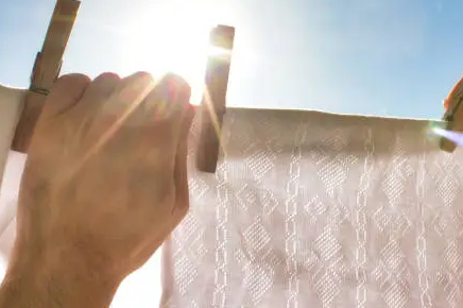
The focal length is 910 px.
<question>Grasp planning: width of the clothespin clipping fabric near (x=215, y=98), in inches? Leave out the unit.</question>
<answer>0.4</answer>
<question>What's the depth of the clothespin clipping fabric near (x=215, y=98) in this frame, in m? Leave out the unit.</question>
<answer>0.440</answer>
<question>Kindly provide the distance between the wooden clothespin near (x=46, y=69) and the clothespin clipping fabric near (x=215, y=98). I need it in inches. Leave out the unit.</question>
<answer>3.1</answer>
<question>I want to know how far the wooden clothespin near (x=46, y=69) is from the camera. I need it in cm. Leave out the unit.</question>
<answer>42.5</answer>
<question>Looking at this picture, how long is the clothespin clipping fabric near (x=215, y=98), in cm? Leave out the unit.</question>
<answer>7.1</answer>
